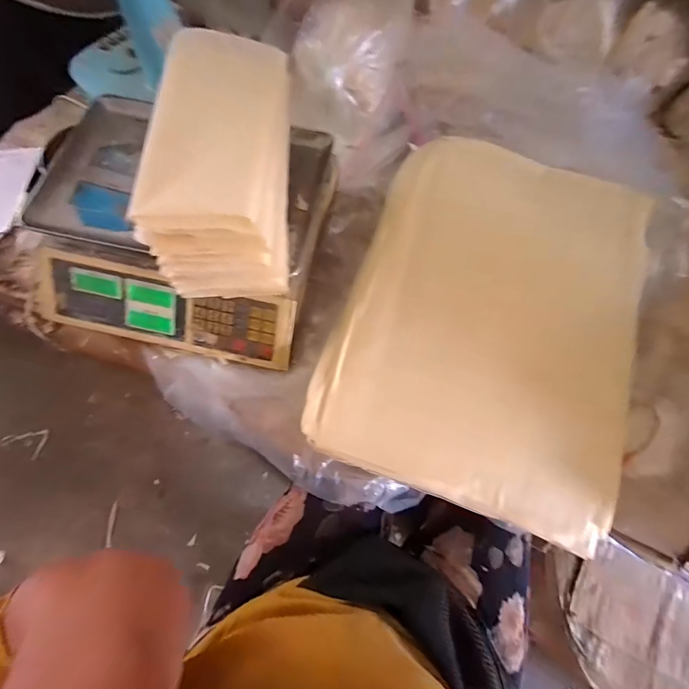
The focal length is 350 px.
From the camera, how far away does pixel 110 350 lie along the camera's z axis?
1.705ft

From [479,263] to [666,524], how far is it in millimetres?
392

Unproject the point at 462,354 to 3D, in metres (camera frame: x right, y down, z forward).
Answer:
(0.146, 0.013, 0.431)

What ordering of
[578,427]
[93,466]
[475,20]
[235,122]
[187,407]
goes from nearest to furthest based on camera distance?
[235,122] → [578,427] → [187,407] → [475,20] → [93,466]

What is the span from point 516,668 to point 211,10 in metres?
1.17

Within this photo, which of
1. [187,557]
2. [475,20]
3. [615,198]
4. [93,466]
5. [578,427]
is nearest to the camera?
[578,427]

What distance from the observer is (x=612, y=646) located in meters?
0.67

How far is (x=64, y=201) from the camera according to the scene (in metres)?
0.42

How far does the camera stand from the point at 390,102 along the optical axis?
2.090ft

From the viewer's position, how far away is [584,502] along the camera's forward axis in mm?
380

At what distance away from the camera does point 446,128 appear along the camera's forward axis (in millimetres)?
616

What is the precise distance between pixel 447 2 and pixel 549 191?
18.09 inches

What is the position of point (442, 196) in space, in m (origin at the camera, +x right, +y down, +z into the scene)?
(0.138, -0.208, 0.489)

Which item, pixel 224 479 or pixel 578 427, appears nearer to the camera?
pixel 578 427

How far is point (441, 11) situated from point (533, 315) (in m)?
0.63

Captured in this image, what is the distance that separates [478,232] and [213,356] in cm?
39.2

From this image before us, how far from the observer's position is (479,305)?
44.7 centimetres

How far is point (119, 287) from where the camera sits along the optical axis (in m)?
0.44

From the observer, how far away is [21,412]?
49.50 inches

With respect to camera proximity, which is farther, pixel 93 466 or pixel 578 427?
pixel 93 466

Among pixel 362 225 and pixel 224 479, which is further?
pixel 224 479

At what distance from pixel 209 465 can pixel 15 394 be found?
87.7 centimetres

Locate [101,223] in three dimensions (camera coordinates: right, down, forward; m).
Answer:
(-0.305, -0.152, 0.436)
